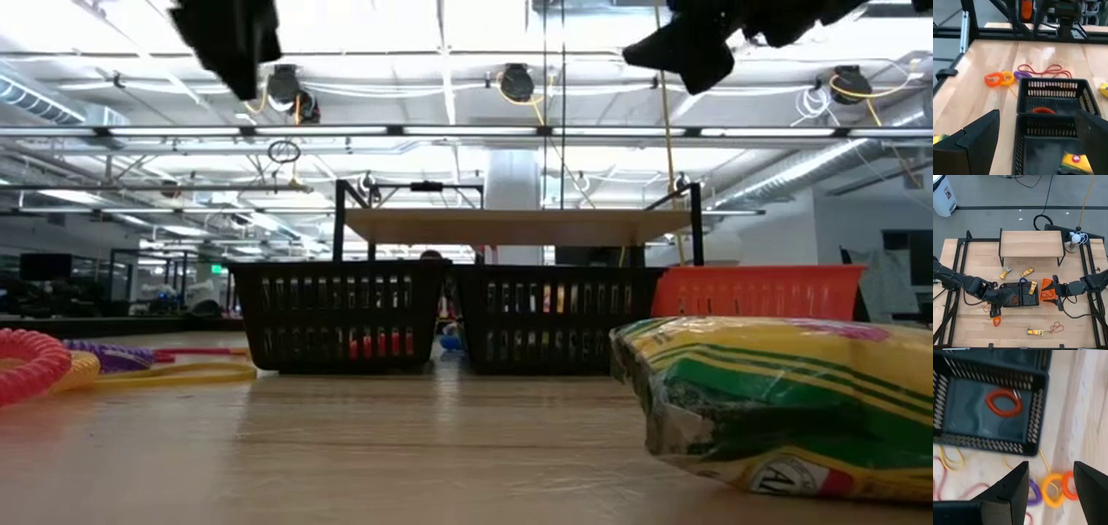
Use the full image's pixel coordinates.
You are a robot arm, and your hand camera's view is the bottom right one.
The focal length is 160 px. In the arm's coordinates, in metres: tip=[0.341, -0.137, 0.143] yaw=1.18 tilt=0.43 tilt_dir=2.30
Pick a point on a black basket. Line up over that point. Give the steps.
Black basket: at (1037, 403)
Where the gripper would land: (1030, 456)
Offset right in the image ≈ 0.013 m
Offset up in the image ≈ 0.073 m
Image right, in the arm's axes = (cos(yaw), sin(yaw)) = (cos(1.18), sin(1.18)) = (0.381, 0.925)
Image up, in the arm's axes = (-sin(yaw), cos(yaw)) = (-0.925, 0.381)
Move = offset right * image right + offset up * image up = 0.013 * (0.381, 0.925) + 0.073 * (-0.925, 0.381) = (-0.063, 0.040) m
Goal = tip + move = (0.341, -0.137) + (-0.063, 0.040) = (0.278, -0.097) m
Distance to move = sqrt((-0.063)^2 + 0.040^2) = 0.075 m
Lined up to begin with (within 0.02 m)? 0.075 >= 0.02, so no
